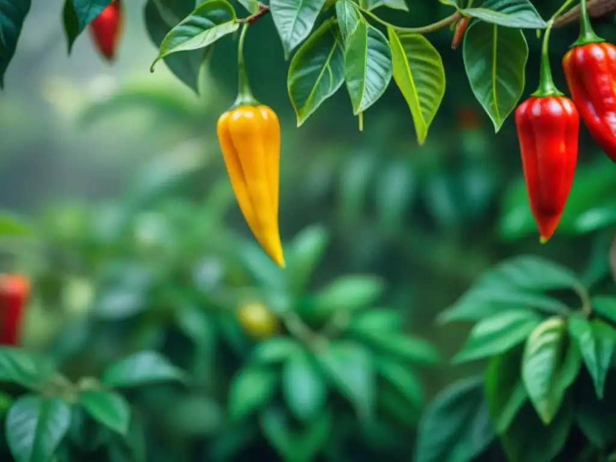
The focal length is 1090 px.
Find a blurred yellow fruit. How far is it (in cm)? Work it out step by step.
Pixel: (257, 320)
Endpoints: (239, 308), (277, 331)
Apparent size = √((277 − 239)² + (331 − 308)²) = 44 px
Physical size ≈ 3.5 cm
Distance = focal length × physical size ÷ apparent size = 1090 × 3.5 ÷ 44 = 86.7 cm
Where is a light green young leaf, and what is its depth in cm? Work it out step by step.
Pixel: (418, 77)
Endpoints: (407, 33), (425, 142)
Apparent size = √((425 − 407)² + (142 − 33)²) = 110 px
Physical size ≈ 4.9 cm
Distance = focal length × physical size ÷ apparent size = 1090 × 4.9 ÷ 110 = 48.6 cm
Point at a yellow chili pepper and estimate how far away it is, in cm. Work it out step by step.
Pixel: (253, 162)
Endpoints: (244, 26), (281, 266)
Apparent size = √((281 − 244)² + (266 − 26)²) = 243 px
Physical size ≈ 11.2 cm
Distance = focal length × physical size ÷ apparent size = 1090 × 11.2 ÷ 243 = 50.2 cm
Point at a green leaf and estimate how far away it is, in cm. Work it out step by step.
Pixel: (497, 304)
Endpoints: (439, 314), (568, 307)
Apparent size = √((568 − 439)² + (314 − 307)²) = 129 px
Physical size ≈ 7.7 cm
Distance = focal length × physical size ÷ apparent size = 1090 × 7.7 ÷ 129 = 65.1 cm
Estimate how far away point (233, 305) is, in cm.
86.6
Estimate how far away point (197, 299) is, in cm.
85.3
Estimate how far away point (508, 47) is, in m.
0.49
